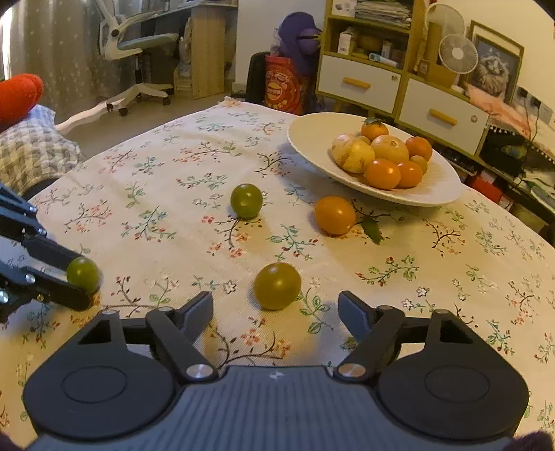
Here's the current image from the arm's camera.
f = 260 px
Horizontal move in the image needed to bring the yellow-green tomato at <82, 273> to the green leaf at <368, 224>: right.
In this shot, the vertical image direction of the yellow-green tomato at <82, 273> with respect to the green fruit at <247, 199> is down.
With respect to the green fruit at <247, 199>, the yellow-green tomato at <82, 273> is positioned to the left in the frame.
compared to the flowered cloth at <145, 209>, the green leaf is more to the right in this shot.
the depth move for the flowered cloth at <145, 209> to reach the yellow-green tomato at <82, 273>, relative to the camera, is closer
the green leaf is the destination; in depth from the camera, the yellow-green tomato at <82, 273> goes farther
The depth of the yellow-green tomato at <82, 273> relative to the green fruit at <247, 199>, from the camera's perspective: closer.
